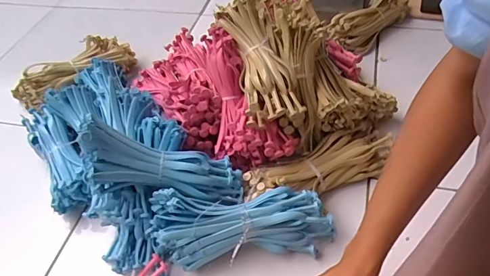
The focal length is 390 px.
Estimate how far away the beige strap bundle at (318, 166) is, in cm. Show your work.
Endpoints: (245, 187), (393, 142)
Actual size ≈ 22.2 cm
Size in the image = √((393 − 245)² + (187 − 142)²) = 155 px
Depth = focal length × actual size ÷ size in the image = 390 × 22.2 ÷ 155 = 55.9 cm
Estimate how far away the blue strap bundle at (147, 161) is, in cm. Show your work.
Endpoints: (79, 143), (241, 194)
Actual size ≈ 22.4 cm
Size in the image = √((241 − 79)² + (194 − 143)²) = 170 px
Depth = focal length × actual size ÷ size in the image = 390 × 22.4 ÷ 170 = 51.4 cm
